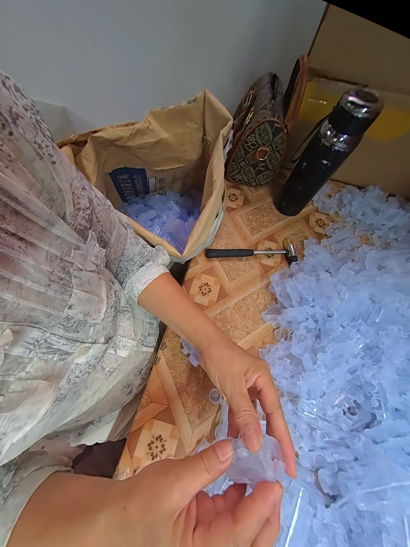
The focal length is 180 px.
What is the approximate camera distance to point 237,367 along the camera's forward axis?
196 millimetres

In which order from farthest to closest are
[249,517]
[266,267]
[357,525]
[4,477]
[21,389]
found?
1. [266,267]
2. [357,525]
3. [4,477]
4. [21,389]
5. [249,517]

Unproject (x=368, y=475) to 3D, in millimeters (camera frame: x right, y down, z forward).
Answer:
(207, 255, 223)

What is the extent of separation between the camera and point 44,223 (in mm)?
157

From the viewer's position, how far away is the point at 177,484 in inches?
5.89

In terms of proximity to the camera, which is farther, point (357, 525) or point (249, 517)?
point (357, 525)

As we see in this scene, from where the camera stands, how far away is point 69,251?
0.582 ft

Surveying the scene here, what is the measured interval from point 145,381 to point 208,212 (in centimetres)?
35.6

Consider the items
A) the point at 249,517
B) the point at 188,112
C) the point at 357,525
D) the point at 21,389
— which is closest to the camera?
the point at 249,517

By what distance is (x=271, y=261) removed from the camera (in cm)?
41.2

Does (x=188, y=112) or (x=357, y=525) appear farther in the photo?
(x=188, y=112)

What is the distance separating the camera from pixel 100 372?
0.889 ft

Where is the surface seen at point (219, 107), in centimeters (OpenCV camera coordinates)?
(4.0, -44.9, 47.6)

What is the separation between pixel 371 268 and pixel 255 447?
386 millimetres

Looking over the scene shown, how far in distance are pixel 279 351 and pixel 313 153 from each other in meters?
0.376

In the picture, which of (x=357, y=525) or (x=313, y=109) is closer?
(x=357, y=525)

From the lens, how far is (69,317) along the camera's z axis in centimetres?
17.8

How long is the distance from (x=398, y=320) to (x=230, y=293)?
0.902 ft

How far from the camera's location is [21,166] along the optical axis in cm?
13.9

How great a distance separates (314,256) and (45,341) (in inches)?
18.28

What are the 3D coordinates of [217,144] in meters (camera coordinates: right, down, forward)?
(0.029, -0.311, 0.423)

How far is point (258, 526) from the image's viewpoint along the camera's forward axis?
0.428 feet

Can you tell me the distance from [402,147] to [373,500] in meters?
0.681
